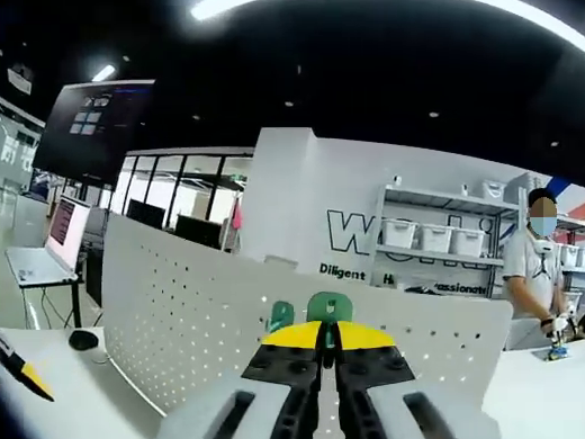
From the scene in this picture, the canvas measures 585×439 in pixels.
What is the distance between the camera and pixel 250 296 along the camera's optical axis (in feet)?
0.849

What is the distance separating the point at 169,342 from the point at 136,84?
719 mm

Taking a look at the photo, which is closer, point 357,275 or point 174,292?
point 174,292

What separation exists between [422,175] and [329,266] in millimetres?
1536

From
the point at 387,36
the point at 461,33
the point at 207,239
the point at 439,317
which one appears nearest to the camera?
the point at 439,317

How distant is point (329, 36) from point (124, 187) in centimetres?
601.1

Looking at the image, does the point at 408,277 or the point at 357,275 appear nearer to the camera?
the point at 408,277

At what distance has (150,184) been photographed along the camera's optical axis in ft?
16.108

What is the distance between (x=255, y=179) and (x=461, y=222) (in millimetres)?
2559

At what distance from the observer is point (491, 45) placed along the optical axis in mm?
1049

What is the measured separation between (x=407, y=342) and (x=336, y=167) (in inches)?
109.54

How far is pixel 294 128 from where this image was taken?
9.700 feet

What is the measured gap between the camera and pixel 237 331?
0.259 meters

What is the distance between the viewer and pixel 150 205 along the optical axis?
257.2 centimetres

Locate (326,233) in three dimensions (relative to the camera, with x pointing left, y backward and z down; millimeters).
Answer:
(-392, -2712, 162)

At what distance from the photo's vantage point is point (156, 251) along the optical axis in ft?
1.093

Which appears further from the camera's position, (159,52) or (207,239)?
(207,239)

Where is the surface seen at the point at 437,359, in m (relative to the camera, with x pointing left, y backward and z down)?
(-0.138, -0.175, 0.144)

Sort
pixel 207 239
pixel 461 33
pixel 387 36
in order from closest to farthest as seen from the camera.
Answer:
1. pixel 461 33
2. pixel 387 36
3. pixel 207 239

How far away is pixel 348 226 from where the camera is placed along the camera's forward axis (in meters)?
2.648

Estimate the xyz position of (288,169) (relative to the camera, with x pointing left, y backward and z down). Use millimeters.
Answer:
(53, -2857, -606)

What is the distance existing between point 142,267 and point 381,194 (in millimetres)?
1995

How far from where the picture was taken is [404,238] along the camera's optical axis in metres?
1.928
